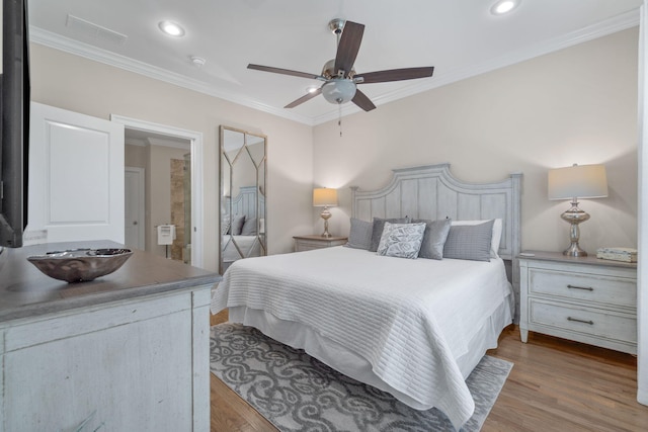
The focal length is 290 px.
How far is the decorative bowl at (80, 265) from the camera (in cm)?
76.3
